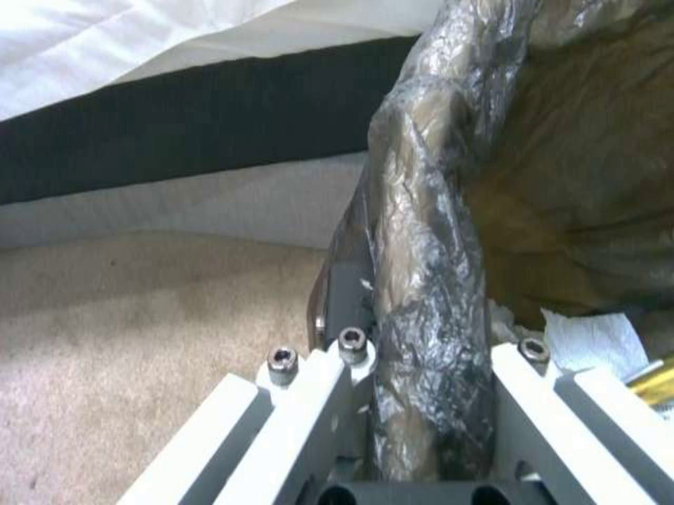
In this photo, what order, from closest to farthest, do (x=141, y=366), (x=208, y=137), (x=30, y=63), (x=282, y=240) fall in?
(x=30, y=63) → (x=208, y=137) → (x=141, y=366) → (x=282, y=240)

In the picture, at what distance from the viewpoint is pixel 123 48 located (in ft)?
1.06

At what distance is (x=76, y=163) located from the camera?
1.499 ft

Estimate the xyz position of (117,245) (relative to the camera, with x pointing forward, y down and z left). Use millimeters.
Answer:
(671, -14, 433)

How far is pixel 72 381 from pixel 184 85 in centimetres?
40.3

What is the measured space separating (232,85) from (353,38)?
148mm

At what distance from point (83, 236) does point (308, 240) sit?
1.503ft

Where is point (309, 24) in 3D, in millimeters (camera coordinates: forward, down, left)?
(358, -181, 29)

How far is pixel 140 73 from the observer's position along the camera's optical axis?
382 millimetres

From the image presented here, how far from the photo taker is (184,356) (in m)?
0.54

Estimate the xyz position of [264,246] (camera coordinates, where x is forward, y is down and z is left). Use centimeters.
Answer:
(65.3, -1.2, 13.9)

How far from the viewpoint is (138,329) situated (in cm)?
57.5

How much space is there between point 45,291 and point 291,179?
491mm

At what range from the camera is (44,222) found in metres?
0.65

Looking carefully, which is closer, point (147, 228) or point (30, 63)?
point (30, 63)

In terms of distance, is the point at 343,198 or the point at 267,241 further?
the point at 267,241

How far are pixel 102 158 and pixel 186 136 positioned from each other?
12.1 centimetres

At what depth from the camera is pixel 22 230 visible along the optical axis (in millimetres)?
653

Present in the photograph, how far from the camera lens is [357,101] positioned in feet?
1.43

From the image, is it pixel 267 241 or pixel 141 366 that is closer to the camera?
pixel 141 366

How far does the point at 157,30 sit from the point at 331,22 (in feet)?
0.56

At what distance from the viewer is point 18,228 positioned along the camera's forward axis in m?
0.65

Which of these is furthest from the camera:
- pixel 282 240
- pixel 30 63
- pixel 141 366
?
pixel 282 240
